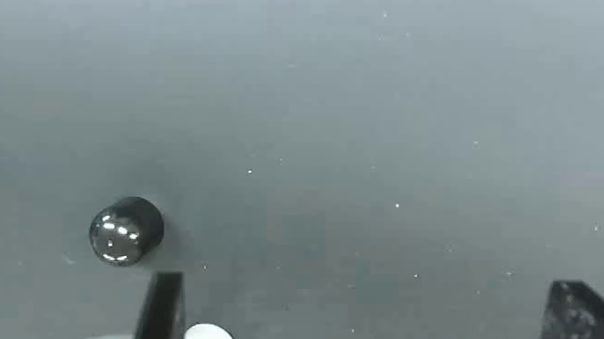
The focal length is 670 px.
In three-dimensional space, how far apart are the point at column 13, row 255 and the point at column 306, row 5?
35.0 cm
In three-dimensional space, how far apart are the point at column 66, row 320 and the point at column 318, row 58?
33.7 cm
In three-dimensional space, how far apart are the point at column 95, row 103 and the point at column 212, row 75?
10.6 cm
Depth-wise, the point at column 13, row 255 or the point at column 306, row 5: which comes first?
the point at column 306, row 5
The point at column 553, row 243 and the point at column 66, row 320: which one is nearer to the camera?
the point at column 553, row 243
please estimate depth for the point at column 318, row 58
52.7 cm
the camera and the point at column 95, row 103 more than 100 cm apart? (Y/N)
N
